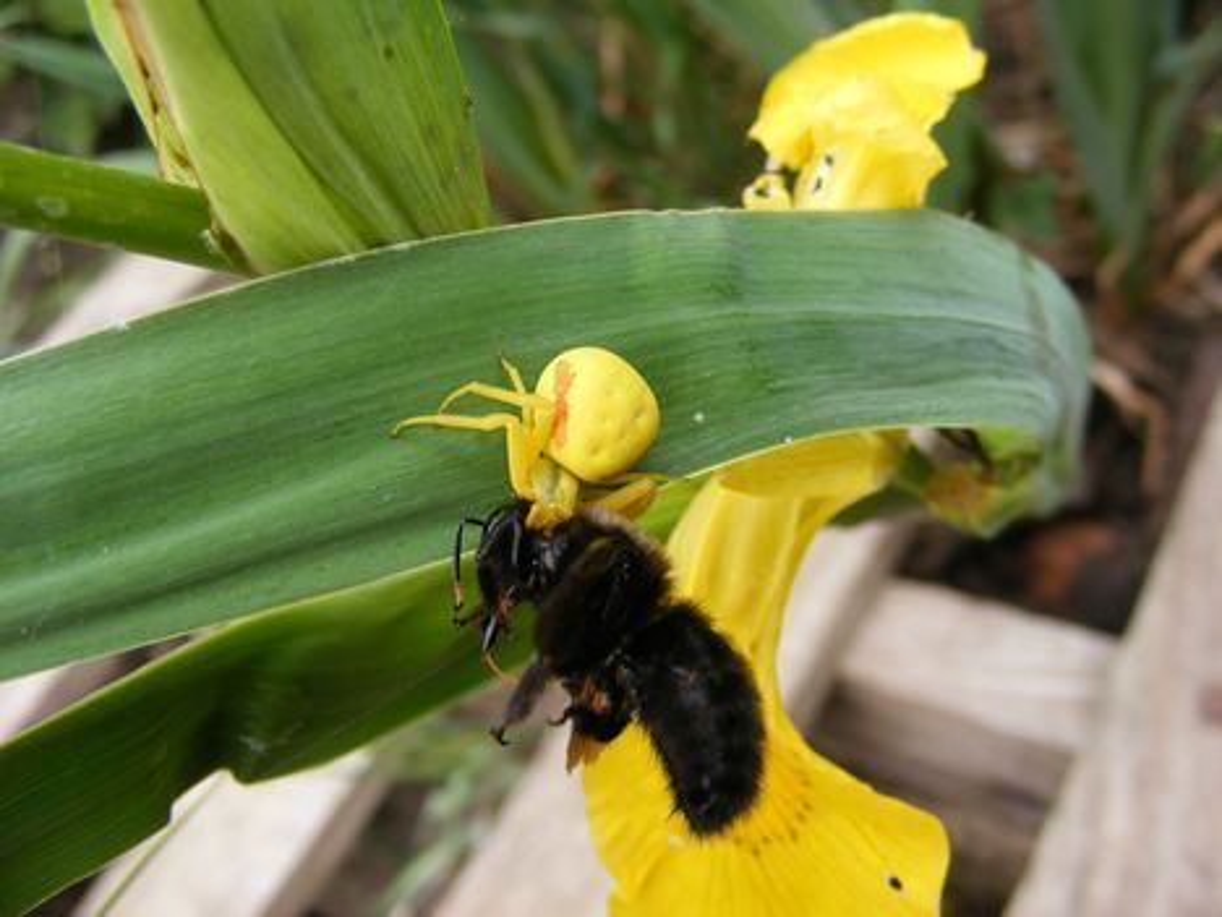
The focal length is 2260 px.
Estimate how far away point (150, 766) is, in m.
0.140
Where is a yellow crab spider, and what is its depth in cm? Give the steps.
Position in the image: (567, 432)
Edge pixels: (400, 421), (648, 445)
Span in pixels = √((648 − 400)² + (445 − 421)²) = 249 px
Physical span ≈ 1.4 cm
Depth = focal length × physical span / span in pixels = 2260 × 1.4 / 249 = 12.7 cm
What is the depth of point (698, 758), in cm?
13.7
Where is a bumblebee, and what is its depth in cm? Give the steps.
Position in the image: (622, 654)
Edge pixels: (492, 513), (755, 798)
Span in pixels = √((755 − 492)² + (798 − 513)²) = 388 px
Physical span ≈ 2.3 cm
Depth = focal length × physical span / span in pixels = 2260 × 2.3 / 388 = 13.4 cm
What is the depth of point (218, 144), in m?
0.125
